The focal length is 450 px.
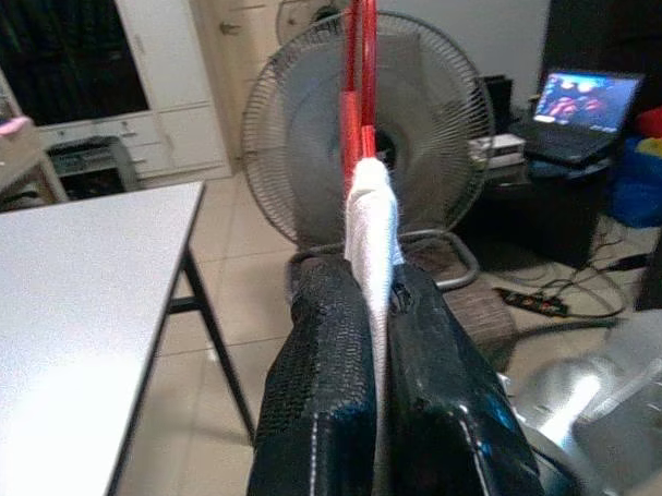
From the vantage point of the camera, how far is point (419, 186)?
0.870m

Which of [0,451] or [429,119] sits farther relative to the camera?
[429,119]

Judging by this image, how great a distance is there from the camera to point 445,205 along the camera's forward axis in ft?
3.018

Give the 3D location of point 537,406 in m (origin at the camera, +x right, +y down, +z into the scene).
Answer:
(0.107, 0.082, 0.227)

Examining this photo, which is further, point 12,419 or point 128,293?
point 128,293

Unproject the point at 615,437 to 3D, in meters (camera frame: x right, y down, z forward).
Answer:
(0.137, 0.091, 0.211)

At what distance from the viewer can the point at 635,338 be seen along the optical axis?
239mm

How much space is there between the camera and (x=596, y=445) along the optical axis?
210 millimetres

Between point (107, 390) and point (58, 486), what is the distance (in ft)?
0.309

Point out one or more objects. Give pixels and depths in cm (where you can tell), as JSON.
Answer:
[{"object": "standing fan", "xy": [314, 144], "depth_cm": 83.4}, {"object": "white cloth", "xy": [371, 234], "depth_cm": 7.9}, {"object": "hanger", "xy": [359, 81]}]

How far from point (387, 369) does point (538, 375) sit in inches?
8.41

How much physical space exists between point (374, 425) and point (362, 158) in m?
0.058

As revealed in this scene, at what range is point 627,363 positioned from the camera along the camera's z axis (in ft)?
0.752

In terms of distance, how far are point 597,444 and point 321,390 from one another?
8.34 inches

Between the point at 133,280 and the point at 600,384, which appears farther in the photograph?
the point at 133,280

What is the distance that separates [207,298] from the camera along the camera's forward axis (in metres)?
0.912

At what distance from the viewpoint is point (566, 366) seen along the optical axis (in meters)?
0.241

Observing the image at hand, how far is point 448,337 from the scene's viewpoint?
0.066 m
